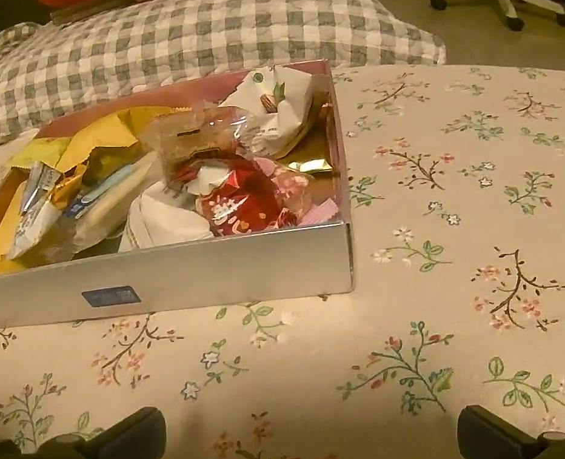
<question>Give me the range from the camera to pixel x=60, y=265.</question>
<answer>About 21.2cm.</answer>
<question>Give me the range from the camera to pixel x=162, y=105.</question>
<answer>About 36.4cm.</answer>
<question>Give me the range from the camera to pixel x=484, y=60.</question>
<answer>About 122.8cm.</answer>
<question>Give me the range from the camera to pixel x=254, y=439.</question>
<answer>About 17.4cm.</answer>
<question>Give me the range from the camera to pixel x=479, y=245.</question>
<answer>About 23.6cm.</answer>
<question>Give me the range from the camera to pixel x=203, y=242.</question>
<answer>About 20.2cm.</answer>
